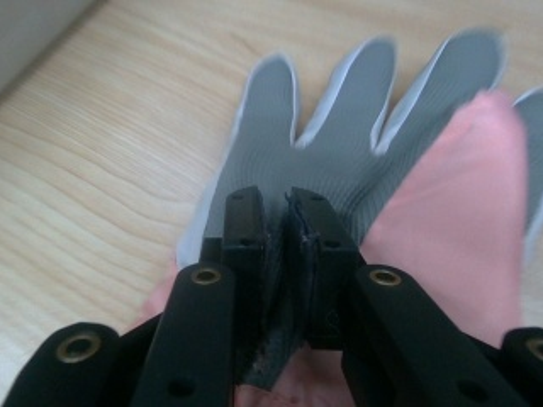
> how far apart pixel (39, 90) and the grey palm located at (336, 111)
[cm] Tell me briefly.
I'd say 14.9 cm.
> What distance is pixel (179, 139) from the camera at? [cm] Tell me briefly.
It's roughly 16.4 cm from the lens.
> Compare pixel (453, 253) with pixel (39, 90): which one is closer to the camera? Tell me briefly.
That would be pixel (453, 253).
> Is pixel (403, 43) less than 31 cm from the camera? Write 1 for yes and 0 for no.
1
> How far does the camera sit from the grey palm located at (336, 111)? [cm] Tell me briefly.
It's about 15.8 cm away.
